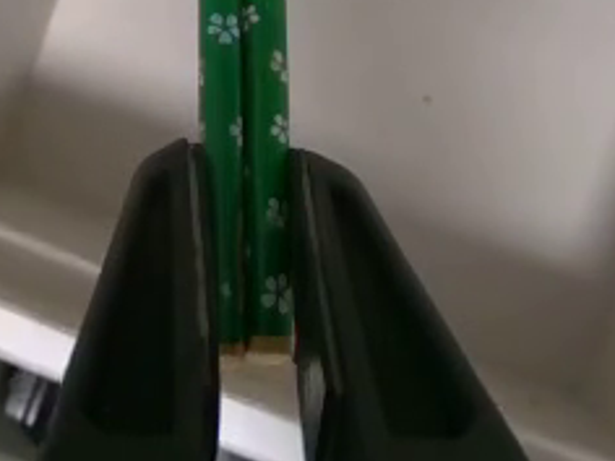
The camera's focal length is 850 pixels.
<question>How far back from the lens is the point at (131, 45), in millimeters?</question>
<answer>451 millimeters</answer>
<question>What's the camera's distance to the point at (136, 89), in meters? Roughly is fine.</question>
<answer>0.45 meters</answer>
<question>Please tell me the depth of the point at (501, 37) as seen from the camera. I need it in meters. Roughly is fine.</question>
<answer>0.45 meters</answer>
